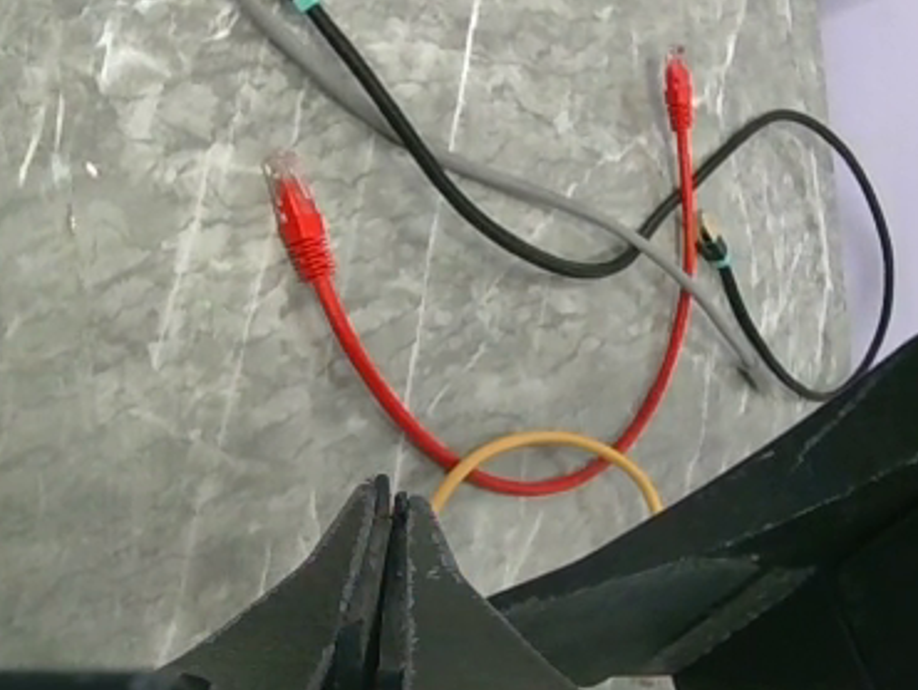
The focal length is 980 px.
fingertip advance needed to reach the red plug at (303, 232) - 6.5 inches
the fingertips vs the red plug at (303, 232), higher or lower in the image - lower
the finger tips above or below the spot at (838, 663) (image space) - above
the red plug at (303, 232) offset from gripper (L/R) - left: 1.6 inches
